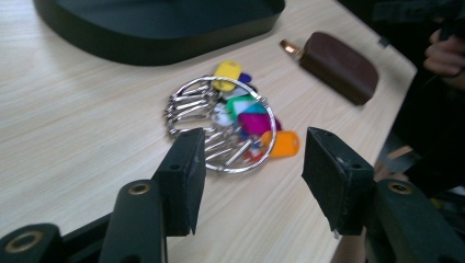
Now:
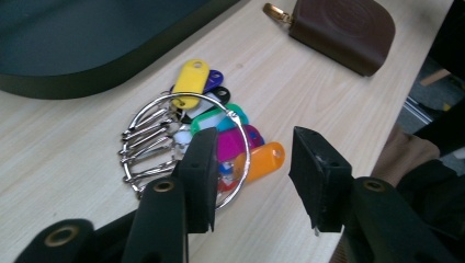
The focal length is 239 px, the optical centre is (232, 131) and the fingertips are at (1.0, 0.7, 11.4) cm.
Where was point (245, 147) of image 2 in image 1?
[271, 127]
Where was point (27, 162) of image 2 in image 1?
[85, 101]
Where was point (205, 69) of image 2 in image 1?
[238, 68]
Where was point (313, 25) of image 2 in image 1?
[319, 58]
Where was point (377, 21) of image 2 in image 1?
[366, 67]
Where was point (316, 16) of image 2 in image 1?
[322, 53]
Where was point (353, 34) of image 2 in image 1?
[350, 71]
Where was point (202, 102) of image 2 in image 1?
[236, 89]
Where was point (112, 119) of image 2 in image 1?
[160, 86]
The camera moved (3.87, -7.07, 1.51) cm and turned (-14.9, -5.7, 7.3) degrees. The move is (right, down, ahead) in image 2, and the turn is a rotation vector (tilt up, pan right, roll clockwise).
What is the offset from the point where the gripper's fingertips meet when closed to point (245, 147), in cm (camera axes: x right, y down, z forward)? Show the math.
In image 1: (271, 127)
Lens distortion: small
With the camera's turn undone = (271, 127) rotated by (14.9, 5.7, -7.3) degrees = (293, 55)
Parallax in y = 55 - 147 = -92 px
Pixels from centre = 55 - 131 = -76 px
Depth = (focal length * move down - pixels from centre * move ahead) / parallax = (239 * (-7.07) - (-76) * 1.51) / (-92) = (-1689.73 - (-114.76)) / (-92) = -1574.97 / (-92) = 17.1 cm
Right of the camera = (x - centre x) * depth / focal length = (245 - 232) * 17.1 / 239 = 0.9 cm
Down from the camera = (y - centre y) * depth / focal length = (147 - 131) * 17.1 / 239 = 1.1 cm
From the fingertips = (right, down, depth) - fingertips = (0.9, 1.1, 17.1) - (1.0, 0.7, 11.4) = (-0.1, 0.4, 5.7) cm
If I closed now, would that point be between the fingertips? no
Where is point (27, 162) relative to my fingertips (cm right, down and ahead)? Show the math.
In image 1: (85, 101)
Lens distortion: small
With the camera's turn undone = (85, 101) rotated by (14.9, 5.7, -7.3) degrees = (102, 56)
Parallax in y = 56 - 162 = -106 px
Pixels from centre = 56 - 131 = -75 px
Depth = (focal length * move down - pixels from centre * move ahead) / parallax = (239 * (-7.07) - (-75) * 1.51) / (-106) = (-1689.73 - (-113.25)) / (-106) = -1576.48 / (-106) = 14.9 cm
Right of the camera = (x - centre x) * depth / focal length = (27 - 232) * 14.9 / 239 = -12.8 cm
Down from the camera = (y - centre y) * depth / focal length = (162 - 131) * 14.9 / 239 = 1.9 cm
From the fingertips = (right, down, depth) - fingertips = (-12.8, 1.9, 14.9) - (1.0, 0.7, 11.4) = (-13.8, 1.2, 3.5) cm
If I closed now, would that point be between the fingertips? no
